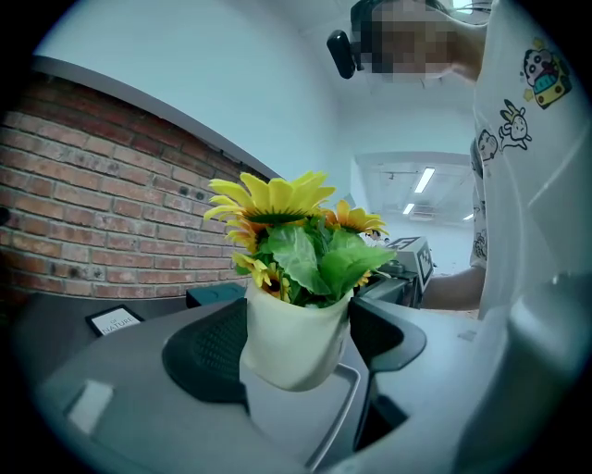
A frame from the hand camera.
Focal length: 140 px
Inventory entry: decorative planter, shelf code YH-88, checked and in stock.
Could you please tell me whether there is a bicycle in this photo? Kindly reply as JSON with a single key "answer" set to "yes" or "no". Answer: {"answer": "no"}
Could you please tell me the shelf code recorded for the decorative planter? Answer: The shelf code for the decorative planter is YH-88.
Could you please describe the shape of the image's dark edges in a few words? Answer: Dark, rounded corners, like a fisheye view
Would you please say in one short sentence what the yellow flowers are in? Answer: The yellow flowers are in a white pot.
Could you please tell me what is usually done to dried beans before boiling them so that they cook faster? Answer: Soaking them in water
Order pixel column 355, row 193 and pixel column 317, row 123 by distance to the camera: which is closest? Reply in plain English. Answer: Of pixel column 355, row 193 and pixel column 317, row 123, the shallower in depth is pixel column 317, row 123.
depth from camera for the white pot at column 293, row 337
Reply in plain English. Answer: The distance between the lens and the white pot at column 293, row 337 is 0.085 m.
